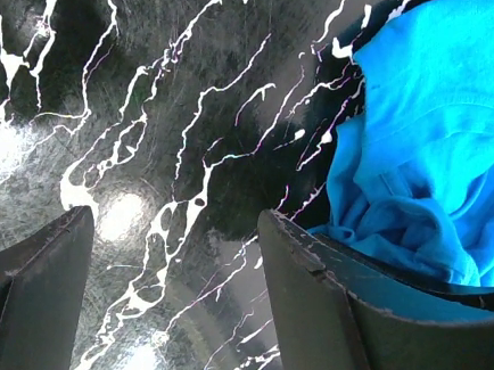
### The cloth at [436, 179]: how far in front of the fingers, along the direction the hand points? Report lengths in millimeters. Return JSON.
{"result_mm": 74}

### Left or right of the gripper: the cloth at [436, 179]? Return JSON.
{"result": "right"}

